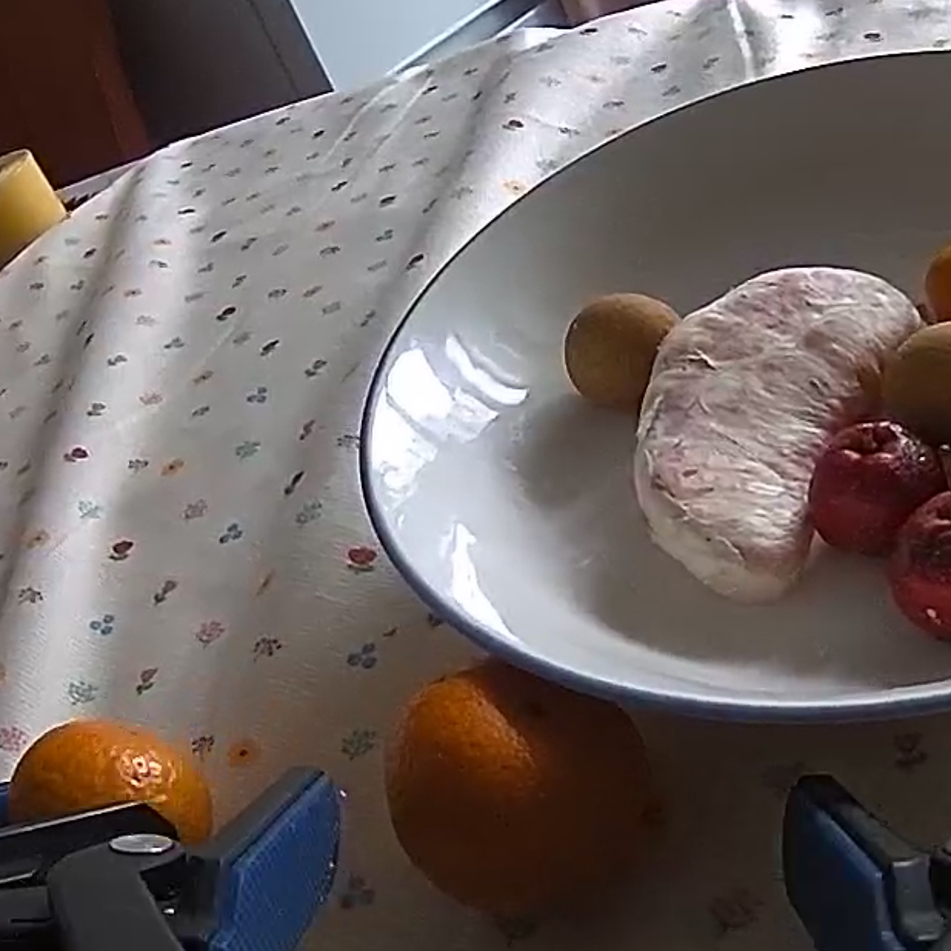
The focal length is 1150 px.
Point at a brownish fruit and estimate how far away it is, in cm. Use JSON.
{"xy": [614, 337], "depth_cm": 25.2}
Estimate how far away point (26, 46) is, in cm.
101.6
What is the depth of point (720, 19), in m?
0.436
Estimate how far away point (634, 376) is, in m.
0.252
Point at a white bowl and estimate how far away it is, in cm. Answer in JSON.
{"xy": [494, 483], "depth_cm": 23.9}
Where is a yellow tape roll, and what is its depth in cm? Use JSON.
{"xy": [6, 206], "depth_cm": 51.7}
